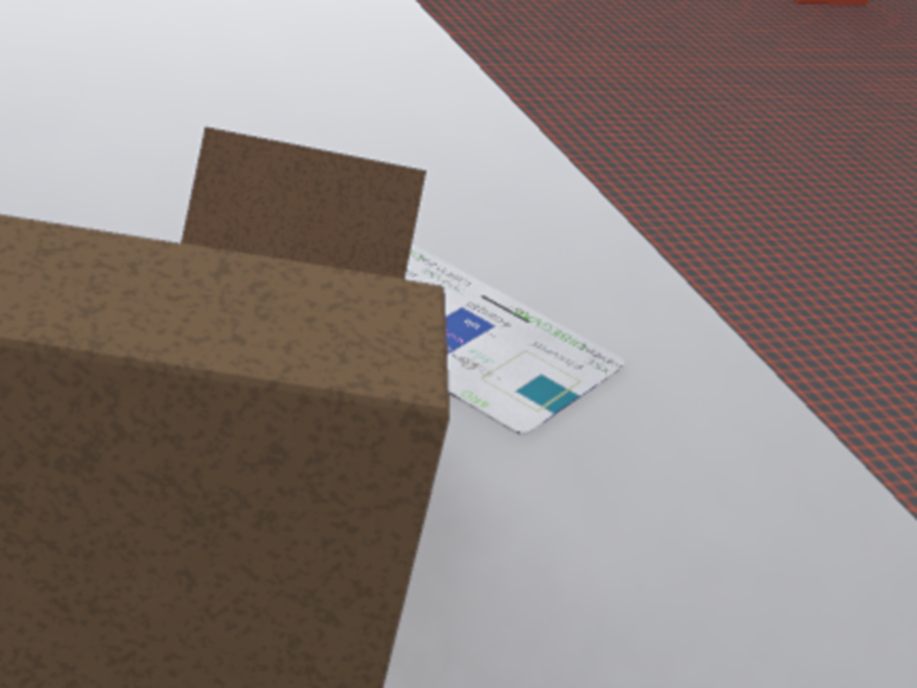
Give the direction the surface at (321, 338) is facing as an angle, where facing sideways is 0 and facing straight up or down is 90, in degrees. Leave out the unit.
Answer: 90
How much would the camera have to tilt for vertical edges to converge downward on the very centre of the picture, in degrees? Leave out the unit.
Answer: 58
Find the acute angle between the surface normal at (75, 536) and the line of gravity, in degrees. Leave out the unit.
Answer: 90
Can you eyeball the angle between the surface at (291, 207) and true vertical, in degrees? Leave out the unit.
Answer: 33
